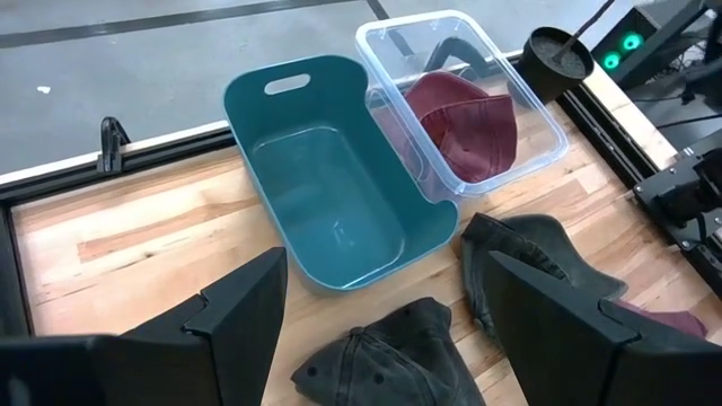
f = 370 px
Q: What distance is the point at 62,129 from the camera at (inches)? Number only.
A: 52.0
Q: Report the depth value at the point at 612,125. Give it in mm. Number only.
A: 682
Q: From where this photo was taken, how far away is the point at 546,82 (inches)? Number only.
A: 23.9
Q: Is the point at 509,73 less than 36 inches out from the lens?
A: Yep
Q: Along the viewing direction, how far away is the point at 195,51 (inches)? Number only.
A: 63.4
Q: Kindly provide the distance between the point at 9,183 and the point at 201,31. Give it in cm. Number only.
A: 153.8
